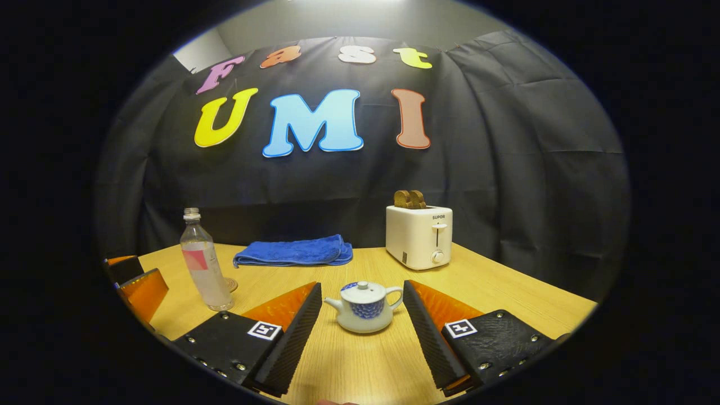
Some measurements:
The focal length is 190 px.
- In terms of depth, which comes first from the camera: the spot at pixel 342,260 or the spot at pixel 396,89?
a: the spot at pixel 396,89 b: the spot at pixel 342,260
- b
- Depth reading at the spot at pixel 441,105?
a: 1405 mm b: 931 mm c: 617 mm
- c
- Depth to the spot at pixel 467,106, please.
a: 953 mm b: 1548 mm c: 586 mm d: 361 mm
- c
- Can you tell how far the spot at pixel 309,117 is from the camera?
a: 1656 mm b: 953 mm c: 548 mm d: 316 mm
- c
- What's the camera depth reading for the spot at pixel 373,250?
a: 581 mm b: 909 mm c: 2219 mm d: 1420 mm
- a
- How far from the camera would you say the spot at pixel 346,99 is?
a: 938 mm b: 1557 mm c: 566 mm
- c
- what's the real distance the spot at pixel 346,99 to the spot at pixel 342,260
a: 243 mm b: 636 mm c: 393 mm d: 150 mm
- b
